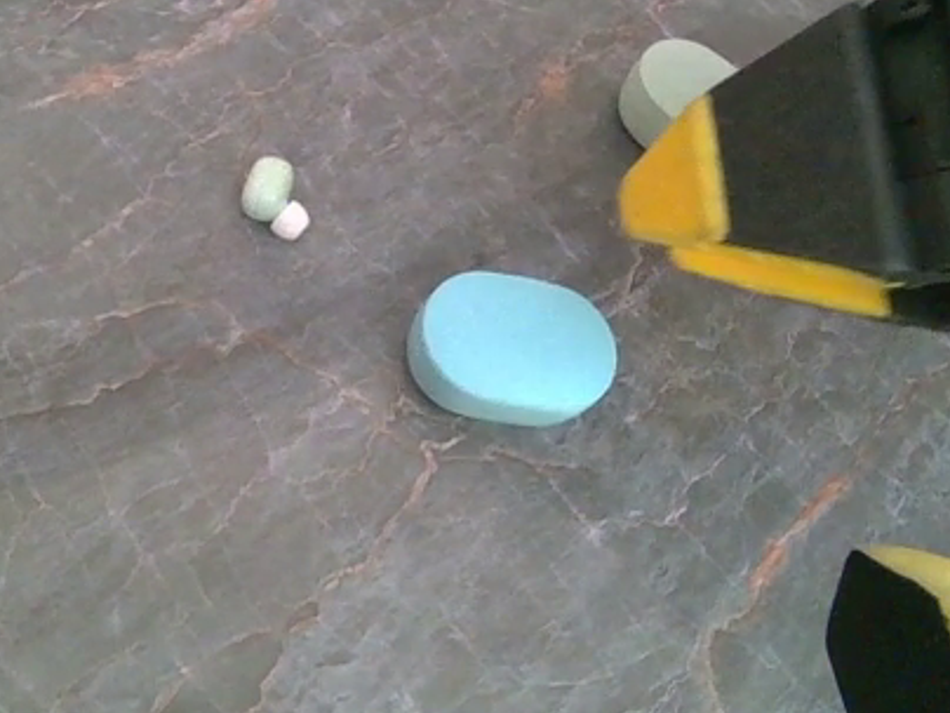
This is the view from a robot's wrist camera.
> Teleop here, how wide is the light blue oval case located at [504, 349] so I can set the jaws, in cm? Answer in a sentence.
A grasp on the light blue oval case located at [504, 349] requires a jaw opening of about 4.3 centimetres.
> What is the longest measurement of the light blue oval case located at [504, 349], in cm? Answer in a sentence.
The object referred to as the light blue oval case located at [504, 349] is roughly 6.1 centimetres long.
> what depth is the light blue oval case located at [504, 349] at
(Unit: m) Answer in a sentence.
From where the picture was taken, the light blue oval case located at [504, 349] is about 0.263 metres away.
